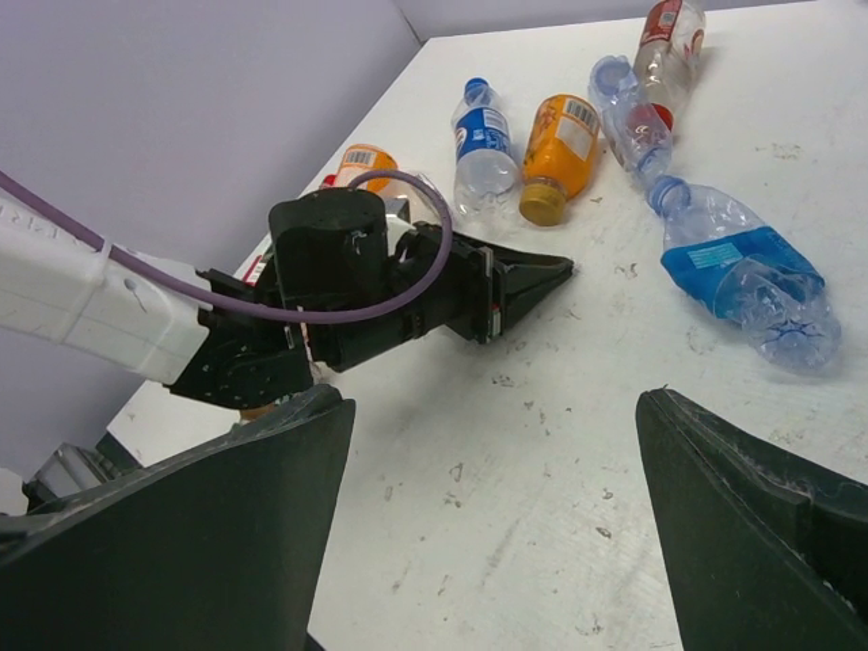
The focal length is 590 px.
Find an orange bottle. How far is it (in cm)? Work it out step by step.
Location: (566, 125)
Edge pixels: (540, 225), (577, 98)
Size in the image = sqrt((577 - 540)**2 + (225 - 98)**2) = 132 px
True size ~ 12.3 cm
Depth = focal length * true size / size in the image = 590 * 12.3 / 132 = 55.0 cm
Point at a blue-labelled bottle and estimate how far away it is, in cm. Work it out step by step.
Location: (730, 261)
Edge pixels: (708, 310), (776, 232)
Size in the image = sqrt((776 - 708)**2 + (310 - 232)**2) = 103 px
True size ~ 7.1 cm
Depth = focal length * true size / size in the image = 590 * 7.1 / 103 = 40.7 cm
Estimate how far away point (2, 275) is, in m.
0.286
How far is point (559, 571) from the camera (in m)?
0.361
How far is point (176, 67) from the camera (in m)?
0.685
